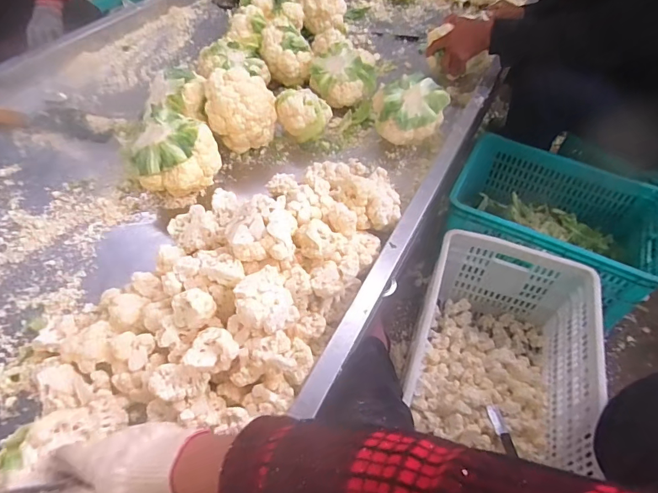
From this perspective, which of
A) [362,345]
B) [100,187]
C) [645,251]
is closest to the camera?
[362,345]

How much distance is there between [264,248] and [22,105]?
81.9 cm

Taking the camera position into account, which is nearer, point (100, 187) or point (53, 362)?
point (53, 362)

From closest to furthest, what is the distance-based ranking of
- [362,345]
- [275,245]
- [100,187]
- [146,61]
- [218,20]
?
[275,245]
[362,345]
[100,187]
[146,61]
[218,20]

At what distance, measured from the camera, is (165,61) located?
3.992ft

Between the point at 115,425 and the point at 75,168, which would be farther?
the point at 75,168

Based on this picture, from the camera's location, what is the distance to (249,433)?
37.2cm

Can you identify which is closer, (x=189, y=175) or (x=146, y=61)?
(x=189, y=175)

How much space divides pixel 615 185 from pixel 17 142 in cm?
148.8

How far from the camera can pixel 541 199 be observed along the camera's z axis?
1.196 m

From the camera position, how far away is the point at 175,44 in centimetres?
125.7

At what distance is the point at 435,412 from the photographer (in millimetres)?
901

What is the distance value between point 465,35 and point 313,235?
0.730m

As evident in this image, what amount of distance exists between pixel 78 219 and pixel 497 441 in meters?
0.940

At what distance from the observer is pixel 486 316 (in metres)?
1.081

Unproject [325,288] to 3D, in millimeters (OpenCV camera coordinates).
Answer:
(-3, 61, 611)

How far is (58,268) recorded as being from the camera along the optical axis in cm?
76.7

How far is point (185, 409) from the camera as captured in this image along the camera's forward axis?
0.562m

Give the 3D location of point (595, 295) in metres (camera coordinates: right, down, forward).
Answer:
(0.561, 0.104, 0.847)

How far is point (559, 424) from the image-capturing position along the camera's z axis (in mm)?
839

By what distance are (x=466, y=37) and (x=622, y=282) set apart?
69.5 cm

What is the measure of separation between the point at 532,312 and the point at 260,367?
766mm

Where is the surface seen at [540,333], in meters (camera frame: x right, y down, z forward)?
(0.545, 0.226, 1.047)
